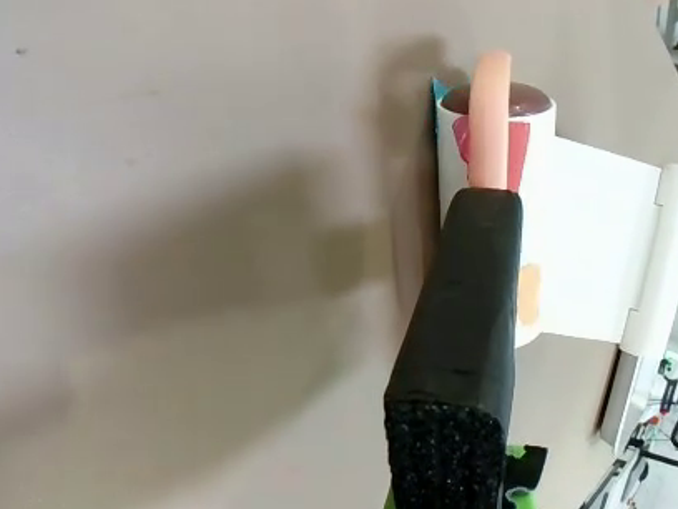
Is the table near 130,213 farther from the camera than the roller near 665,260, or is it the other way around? roller
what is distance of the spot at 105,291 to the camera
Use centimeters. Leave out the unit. 13.5
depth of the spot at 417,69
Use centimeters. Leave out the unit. 21.0
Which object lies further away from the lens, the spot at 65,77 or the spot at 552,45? spot at 552,45
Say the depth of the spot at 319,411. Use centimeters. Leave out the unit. 21.2
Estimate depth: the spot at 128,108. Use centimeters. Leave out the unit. 12.9
